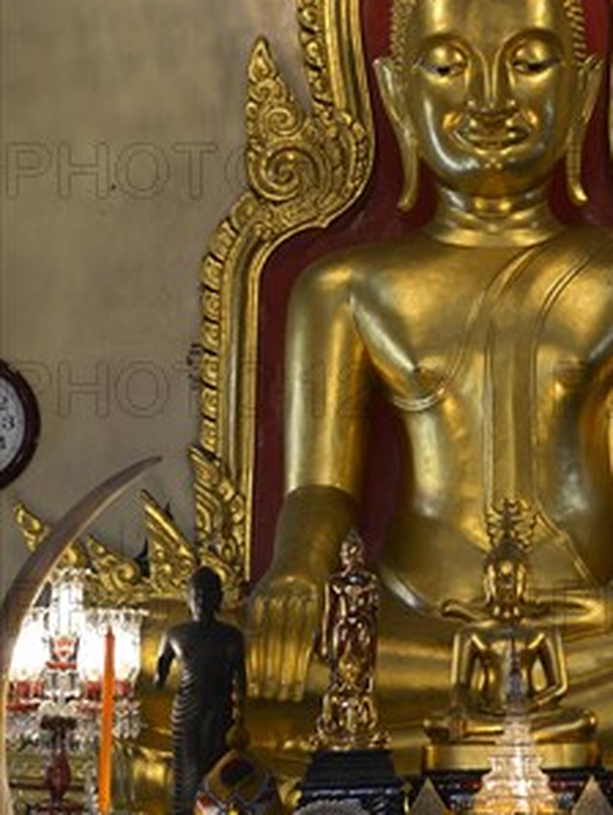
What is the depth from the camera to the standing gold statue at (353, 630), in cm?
452.7
